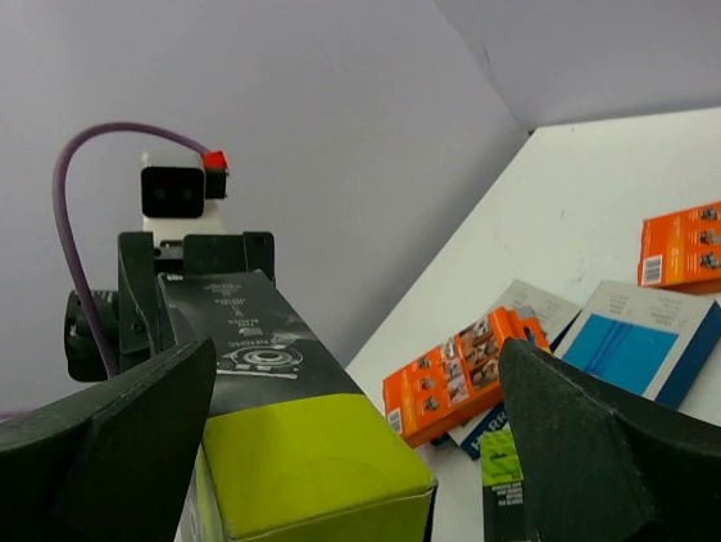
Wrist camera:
**Is the point at (290, 89) more than 2000 mm from where the picture was taken? (Y/N)**
N

**The point at (515, 17) or the point at (358, 289): which one is nearer the camera?**
point at (515, 17)

**Would you say the point at (229, 310) is behind the point at (453, 294), depth-wise, from the camera's view? (Y/N)**
N

**How far does the point at (209, 373) lie from the point of view of this shot? In millimeters, please.**
143

**Where along the depth axis is the point at (580, 511), counting from the camera? In millimeters, please.**
93

